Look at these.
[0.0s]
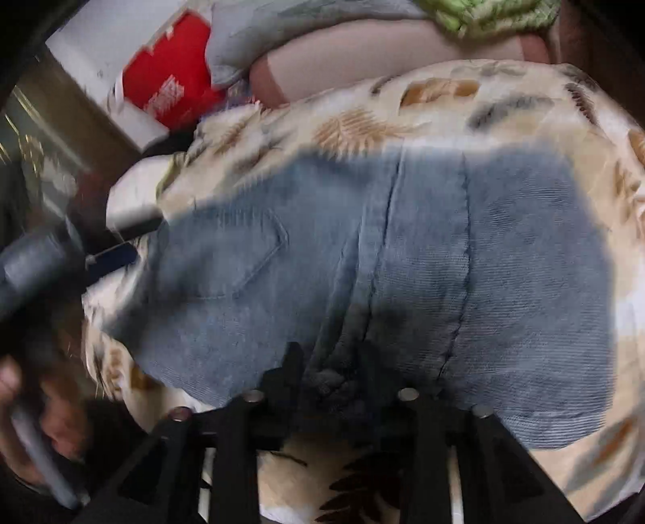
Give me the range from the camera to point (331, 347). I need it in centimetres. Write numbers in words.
Thirteen centimetres.
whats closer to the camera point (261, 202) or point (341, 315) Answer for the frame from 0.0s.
Point (341, 315).
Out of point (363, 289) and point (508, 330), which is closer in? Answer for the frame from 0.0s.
Point (508, 330).
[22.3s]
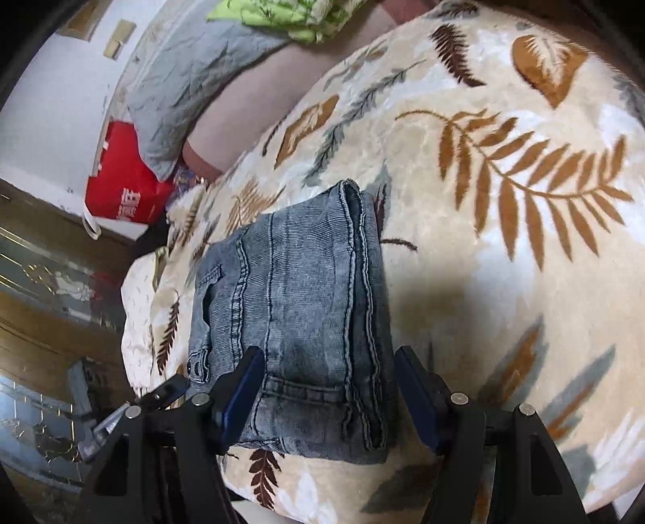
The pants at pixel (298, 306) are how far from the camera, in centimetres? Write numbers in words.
Sixteen centimetres.
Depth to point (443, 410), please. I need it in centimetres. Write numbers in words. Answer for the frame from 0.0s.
Seven centimetres.
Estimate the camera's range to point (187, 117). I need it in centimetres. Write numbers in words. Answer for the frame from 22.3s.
Forty-nine centimetres.
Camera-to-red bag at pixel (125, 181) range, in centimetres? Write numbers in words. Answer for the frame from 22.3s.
Fifty-six centimetres.
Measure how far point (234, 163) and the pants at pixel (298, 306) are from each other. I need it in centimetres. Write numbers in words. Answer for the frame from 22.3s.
Sixty-three centimetres.
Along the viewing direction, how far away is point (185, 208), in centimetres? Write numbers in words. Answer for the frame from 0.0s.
Thirty-seven centimetres.
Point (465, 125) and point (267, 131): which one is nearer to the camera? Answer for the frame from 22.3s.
Point (465, 125).
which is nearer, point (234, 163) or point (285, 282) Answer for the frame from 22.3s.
Point (285, 282).
